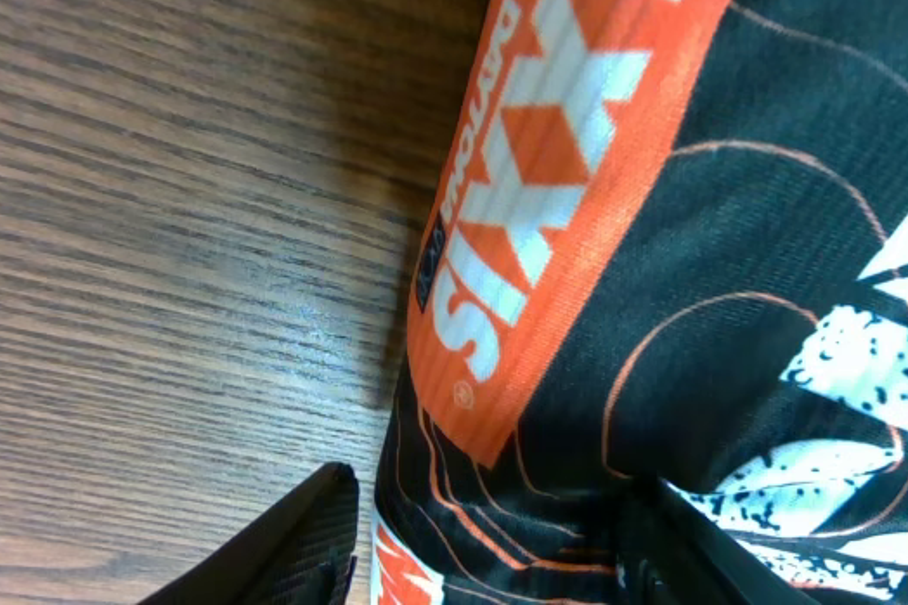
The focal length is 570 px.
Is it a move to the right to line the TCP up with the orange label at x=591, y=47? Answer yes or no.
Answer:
Yes
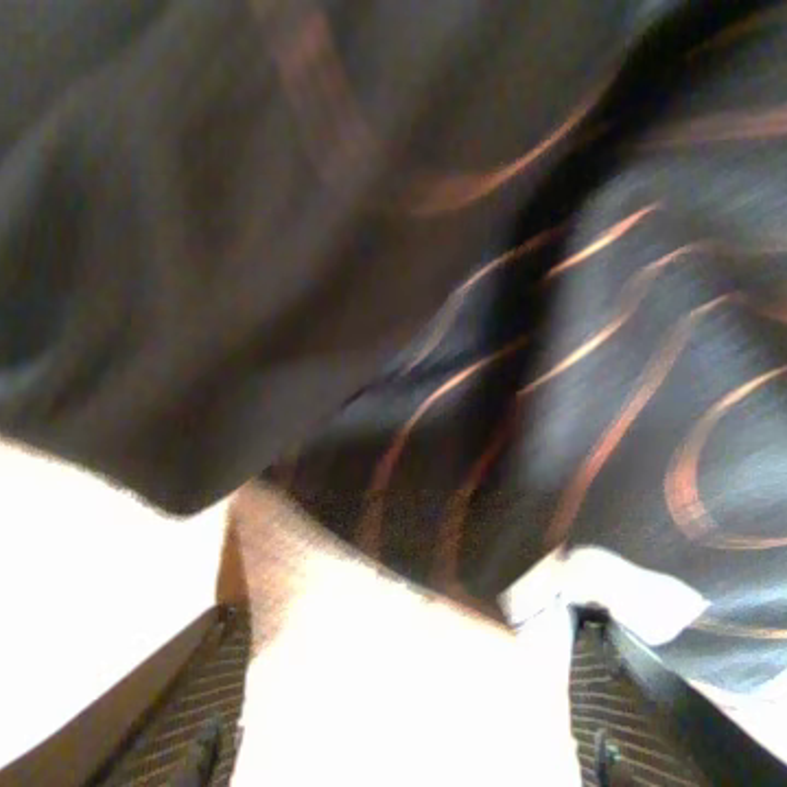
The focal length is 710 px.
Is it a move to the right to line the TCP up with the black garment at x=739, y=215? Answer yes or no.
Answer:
Yes
